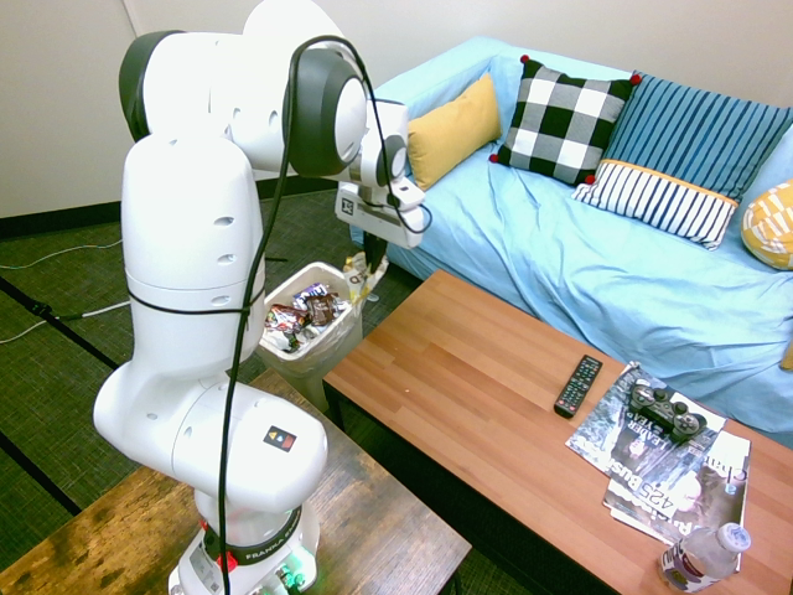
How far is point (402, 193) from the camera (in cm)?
87.4
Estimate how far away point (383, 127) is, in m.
0.780
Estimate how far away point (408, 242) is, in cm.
91.0
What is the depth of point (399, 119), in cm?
81.5
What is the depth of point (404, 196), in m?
0.871
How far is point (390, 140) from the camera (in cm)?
76.6
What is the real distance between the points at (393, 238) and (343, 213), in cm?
13.3
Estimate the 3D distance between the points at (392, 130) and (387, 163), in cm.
6.3
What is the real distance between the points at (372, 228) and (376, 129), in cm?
22.7
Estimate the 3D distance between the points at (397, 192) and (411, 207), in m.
0.038
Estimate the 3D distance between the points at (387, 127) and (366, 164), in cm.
7.5
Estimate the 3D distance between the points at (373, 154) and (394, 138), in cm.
4.7
